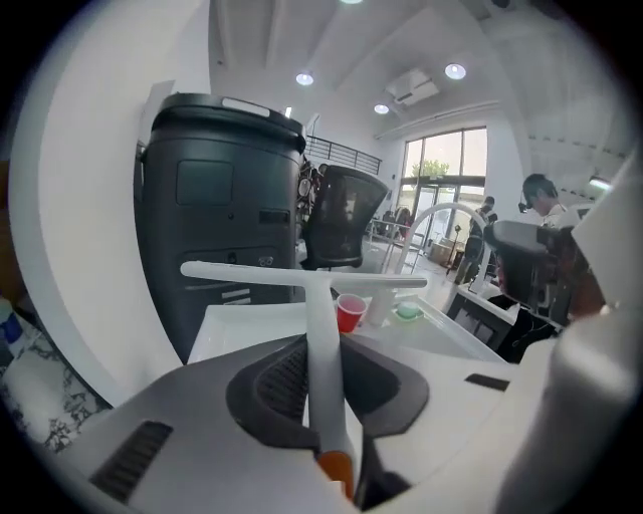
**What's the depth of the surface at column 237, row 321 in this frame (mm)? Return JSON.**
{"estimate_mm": 308}

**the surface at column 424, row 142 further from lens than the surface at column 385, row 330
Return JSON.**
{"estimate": true}

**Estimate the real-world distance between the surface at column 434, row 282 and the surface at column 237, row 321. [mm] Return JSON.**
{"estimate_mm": 3148}

